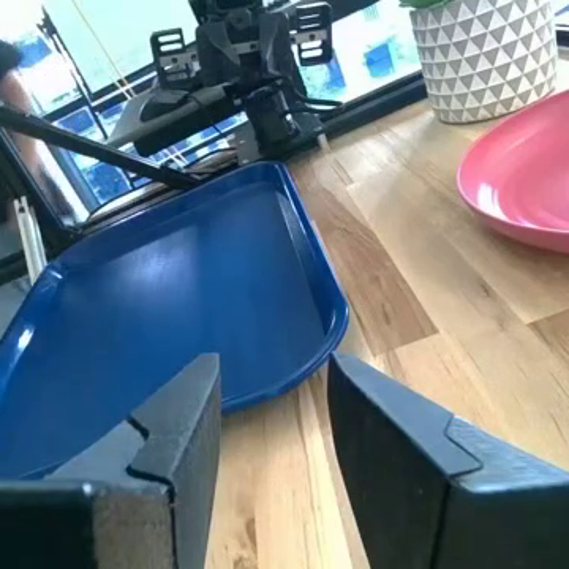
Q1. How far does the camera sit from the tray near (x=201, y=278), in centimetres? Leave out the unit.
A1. 52.9

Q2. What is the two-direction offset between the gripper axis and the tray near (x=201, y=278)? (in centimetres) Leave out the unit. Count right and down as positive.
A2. [-4.1, 12.3]

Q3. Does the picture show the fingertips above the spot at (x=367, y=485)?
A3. yes

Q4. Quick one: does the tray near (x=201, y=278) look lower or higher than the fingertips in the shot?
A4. higher

